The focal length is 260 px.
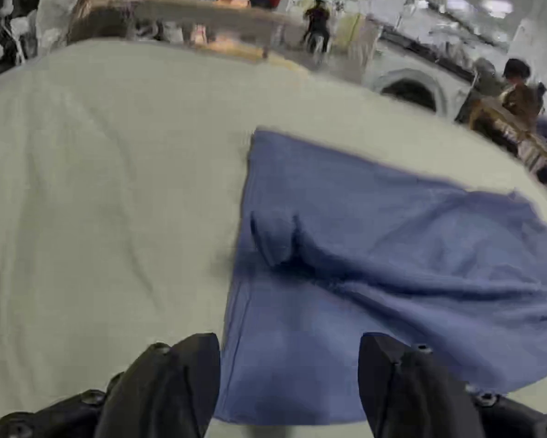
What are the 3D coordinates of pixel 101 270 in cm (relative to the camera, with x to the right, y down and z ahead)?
(-11.5, 3.4, 15.0)

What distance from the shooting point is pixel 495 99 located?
121.6 cm

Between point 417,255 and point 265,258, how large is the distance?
0.470 ft

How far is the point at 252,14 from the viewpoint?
72.0cm

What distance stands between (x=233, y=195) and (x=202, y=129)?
0.127 metres

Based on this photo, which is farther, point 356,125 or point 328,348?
point 356,125

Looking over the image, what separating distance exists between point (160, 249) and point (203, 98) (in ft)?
1.005

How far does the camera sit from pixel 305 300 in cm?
17.2

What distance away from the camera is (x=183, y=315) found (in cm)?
14.5

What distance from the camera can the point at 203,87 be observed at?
42.6 cm

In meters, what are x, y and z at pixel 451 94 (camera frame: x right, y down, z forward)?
(0.909, -0.646, 1.048)

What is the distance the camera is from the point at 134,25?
1.024 meters

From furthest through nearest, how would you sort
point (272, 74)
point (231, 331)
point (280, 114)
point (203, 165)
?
1. point (272, 74)
2. point (280, 114)
3. point (203, 165)
4. point (231, 331)

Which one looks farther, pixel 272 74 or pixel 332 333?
pixel 272 74

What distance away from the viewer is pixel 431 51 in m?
0.933

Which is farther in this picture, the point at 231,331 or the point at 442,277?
the point at 442,277

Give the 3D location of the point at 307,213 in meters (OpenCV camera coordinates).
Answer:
(0.029, -0.004, 0.227)

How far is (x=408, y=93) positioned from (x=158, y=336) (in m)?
1.419

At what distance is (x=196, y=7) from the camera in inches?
28.71

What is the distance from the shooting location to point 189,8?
0.736 metres

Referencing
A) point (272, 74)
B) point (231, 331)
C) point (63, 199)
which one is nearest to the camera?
point (231, 331)

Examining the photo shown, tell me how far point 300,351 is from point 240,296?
0.168ft

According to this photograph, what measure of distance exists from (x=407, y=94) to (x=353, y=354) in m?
1.360
